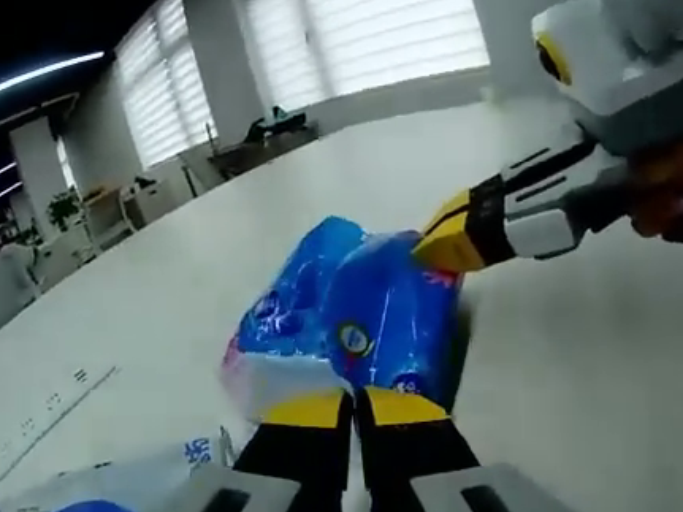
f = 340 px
Out of the blue plastic packet at (366, 316) and pixel (381, 75), the one further from the camera is pixel (381, 75).
From the viewpoint of this photo, the white table at (623, 371) is eleven centimetres away.
Pixel (206, 149) appears at a camera distance of two hundred ninety-seven centimetres.
Measured from the camera, pixel (444, 211) is nineteen centimetres away.
The photo places pixel (438, 121) at a depth of one hundred two centimetres.
The range from the camera to pixel (263, 27) is two hundred eight centimetres.
Seen from the camera, pixel (542, 424) lies at a depth of eleven centimetres.
